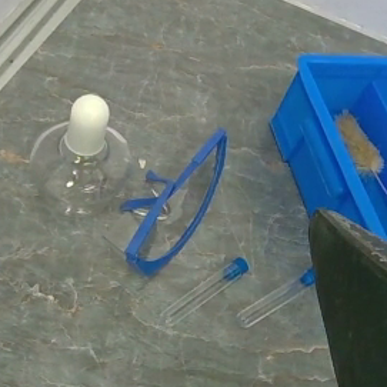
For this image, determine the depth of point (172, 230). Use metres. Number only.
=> 0.465
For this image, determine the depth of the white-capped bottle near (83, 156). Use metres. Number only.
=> 0.410
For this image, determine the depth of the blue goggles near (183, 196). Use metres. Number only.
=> 0.488
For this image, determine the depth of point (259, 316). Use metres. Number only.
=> 0.441
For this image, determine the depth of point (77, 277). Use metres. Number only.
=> 0.421
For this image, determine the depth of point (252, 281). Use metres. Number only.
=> 0.456
